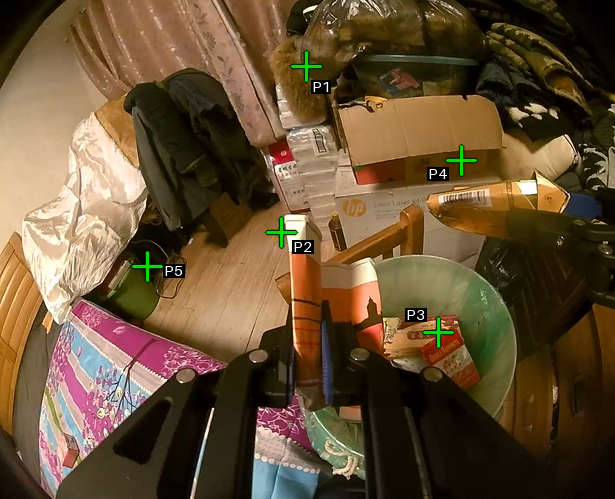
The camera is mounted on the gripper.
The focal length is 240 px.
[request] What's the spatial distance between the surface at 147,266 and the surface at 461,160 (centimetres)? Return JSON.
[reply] {"answer_cm": 160.8}
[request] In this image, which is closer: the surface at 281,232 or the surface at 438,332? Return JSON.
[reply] {"answer": "surface at 438,332"}
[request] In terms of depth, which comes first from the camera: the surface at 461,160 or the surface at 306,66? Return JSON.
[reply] {"answer": "surface at 306,66"}
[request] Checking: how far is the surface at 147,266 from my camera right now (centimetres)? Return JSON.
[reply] {"answer_cm": 120.4}
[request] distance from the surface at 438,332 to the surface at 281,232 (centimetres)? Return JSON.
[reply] {"answer_cm": 111.6}
